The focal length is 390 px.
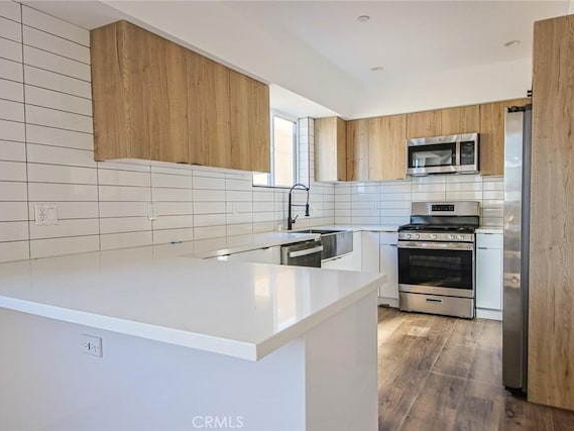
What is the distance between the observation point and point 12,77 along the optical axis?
1773 millimetres

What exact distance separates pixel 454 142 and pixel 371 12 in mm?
1763

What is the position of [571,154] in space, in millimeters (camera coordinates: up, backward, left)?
(315, -1981, -1482)

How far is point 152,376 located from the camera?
45.4 inches

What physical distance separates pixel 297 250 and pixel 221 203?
27.9 inches

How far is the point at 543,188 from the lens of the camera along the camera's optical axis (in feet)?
6.73

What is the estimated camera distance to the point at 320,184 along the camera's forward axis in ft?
15.2

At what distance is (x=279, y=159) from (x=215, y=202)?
132 cm

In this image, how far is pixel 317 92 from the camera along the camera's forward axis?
3.62 metres

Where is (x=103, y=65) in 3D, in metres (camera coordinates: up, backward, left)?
(0.79, -2.05, 0.96)

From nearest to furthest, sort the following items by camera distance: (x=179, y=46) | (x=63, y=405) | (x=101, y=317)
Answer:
(x=101, y=317) → (x=63, y=405) → (x=179, y=46)

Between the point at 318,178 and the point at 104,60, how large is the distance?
2.75 metres

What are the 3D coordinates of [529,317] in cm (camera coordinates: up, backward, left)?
(-57, -212, -134)

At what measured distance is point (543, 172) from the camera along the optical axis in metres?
2.05

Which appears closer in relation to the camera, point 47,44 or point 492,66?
point 47,44

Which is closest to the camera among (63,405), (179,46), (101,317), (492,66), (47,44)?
(101,317)

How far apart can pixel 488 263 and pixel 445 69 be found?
1.95 m

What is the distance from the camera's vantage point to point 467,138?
12.4ft

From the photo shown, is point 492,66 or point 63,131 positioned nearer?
point 63,131

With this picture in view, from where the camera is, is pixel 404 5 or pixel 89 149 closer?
pixel 89 149

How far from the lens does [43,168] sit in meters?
1.89

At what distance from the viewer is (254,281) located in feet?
4.10

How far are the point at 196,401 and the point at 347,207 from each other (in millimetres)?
3981
